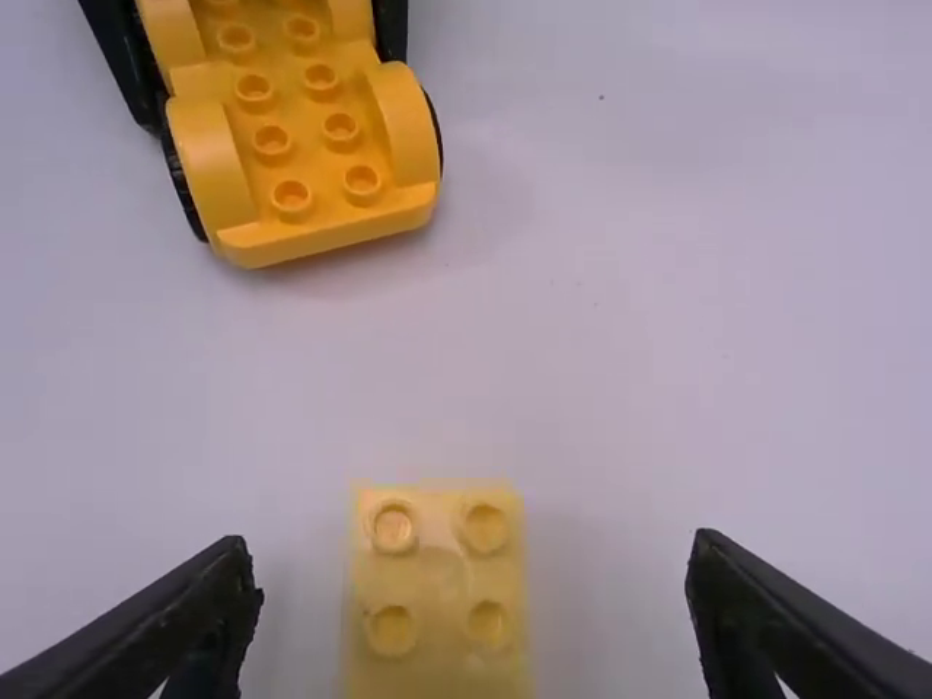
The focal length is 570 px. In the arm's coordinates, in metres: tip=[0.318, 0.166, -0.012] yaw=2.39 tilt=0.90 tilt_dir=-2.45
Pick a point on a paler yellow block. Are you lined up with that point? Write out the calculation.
Paler yellow block: at (434, 610)
Where the gripper would land if lowered straight down: (467, 568)
Gap right in the picture ≈ -0.006 m
Gap up in the picture ≈ -0.007 m
Picture right, in the arm's axes = (cos(yaw), sin(yaw)) = (cos(2.39), sin(2.39)) = (-0.731, 0.683)
Picture up, in the arm's axes = (-sin(yaw), cos(yaw)) = (-0.683, -0.731)
Move = gap right × picture right + gap up × picture up = -0.006 × (-0.731, 0.683) + (-0.007) × (-0.683, -0.731) = (0.009, 0.001) m
New position = tip + move = (0.318, 0.166) + (0.009, 0.001) = (0.327, 0.167) m
Length of the move = √(0.009² + 0.001²) = 0.009 m
Lined up (within 0.02 m)? 0.009 < 0.02, so yes
